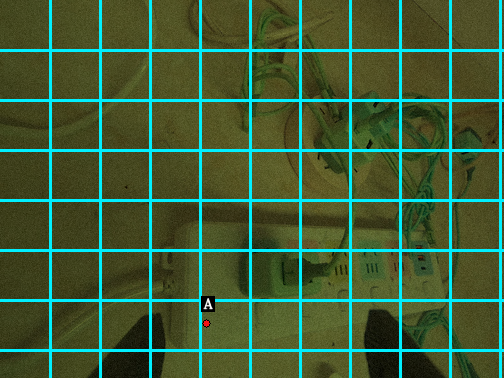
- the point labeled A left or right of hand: Left.
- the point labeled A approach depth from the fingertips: 7.9 centimetres.
